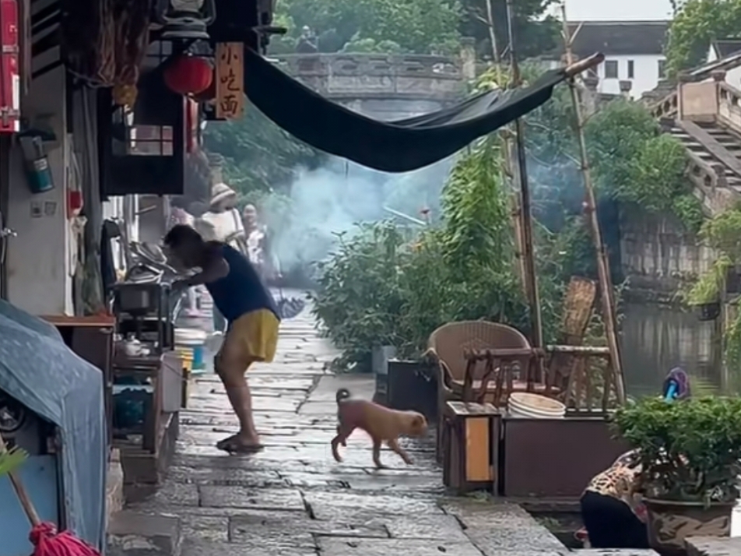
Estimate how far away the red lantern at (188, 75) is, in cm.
1140.6
